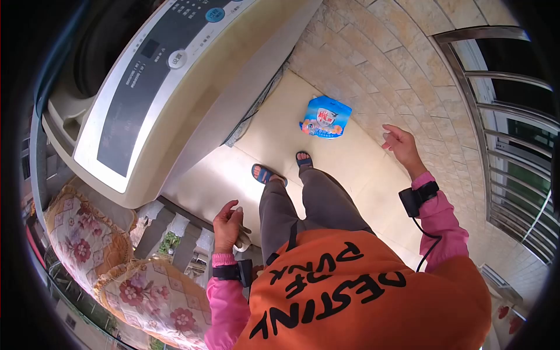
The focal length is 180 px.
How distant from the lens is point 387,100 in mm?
657

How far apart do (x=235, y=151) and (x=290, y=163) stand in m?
0.37

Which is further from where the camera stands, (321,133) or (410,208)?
(321,133)

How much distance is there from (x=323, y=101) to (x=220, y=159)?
76.6 cm

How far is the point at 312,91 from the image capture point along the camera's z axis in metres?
1.07

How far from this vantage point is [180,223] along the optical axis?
1091 millimetres

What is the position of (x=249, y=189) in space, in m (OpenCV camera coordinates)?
(-0.300, 0.085, 1.193)

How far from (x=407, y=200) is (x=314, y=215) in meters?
0.31

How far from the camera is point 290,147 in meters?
1.14

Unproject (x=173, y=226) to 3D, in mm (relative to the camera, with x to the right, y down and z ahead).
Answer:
(-886, 371, 1079)

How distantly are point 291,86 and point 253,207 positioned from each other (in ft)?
2.80

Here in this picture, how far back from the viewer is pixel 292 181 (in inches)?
49.82

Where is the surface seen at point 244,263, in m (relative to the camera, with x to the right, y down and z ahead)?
(-0.117, 0.205, 0.379)

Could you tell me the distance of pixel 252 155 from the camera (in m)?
1.12

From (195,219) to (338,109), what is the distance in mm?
1245

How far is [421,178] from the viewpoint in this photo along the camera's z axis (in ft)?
1.09

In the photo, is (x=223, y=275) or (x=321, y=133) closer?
(x=223, y=275)

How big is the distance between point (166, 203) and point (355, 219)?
1.27 metres

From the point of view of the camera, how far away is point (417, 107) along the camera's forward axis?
534 millimetres

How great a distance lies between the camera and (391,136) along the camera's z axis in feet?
1.28
